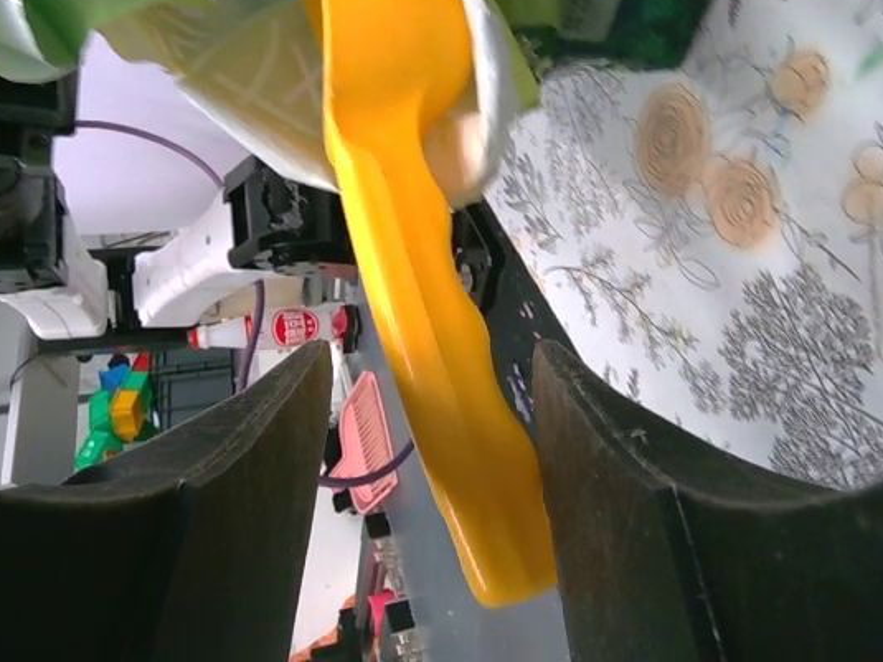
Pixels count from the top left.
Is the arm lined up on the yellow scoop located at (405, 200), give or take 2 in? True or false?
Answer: True.
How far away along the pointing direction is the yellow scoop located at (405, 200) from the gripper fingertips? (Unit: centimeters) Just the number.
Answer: 3.2
